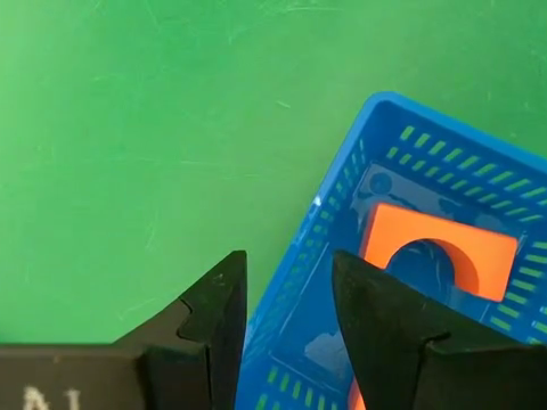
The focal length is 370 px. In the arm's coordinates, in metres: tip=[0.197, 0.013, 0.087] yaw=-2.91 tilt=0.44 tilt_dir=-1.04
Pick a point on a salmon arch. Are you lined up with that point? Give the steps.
Salmon arch: pixel (478, 243)
Where the gripper would land: (296, 263)
Error right in the image ≈ 0.077 m
Error up in the image ≈ 0.008 m
Image right, in the arm's axes = (cos(yaw), sin(yaw)) = (cos(-2.91), sin(-2.91)) = (-0.973, -0.230)
Image up, in the arm's axes = (-sin(yaw), cos(yaw)) = (0.230, -0.973)
Move = error right * image right + error up * image up = 0.077 * (-0.973, -0.230) + 0.008 * (0.230, -0.973) = (-0.073, -0.025) m
Goal = tip + move = (0.197, 0.013) + (-0.073, -0.025) = (0.124, -0.012) m
Distance to move = sqrt((-0.073)^2 + (-0.025)^2) = 0.077 m
Lined up (within 0.02 m)? 0.077 >= 0.02, so no
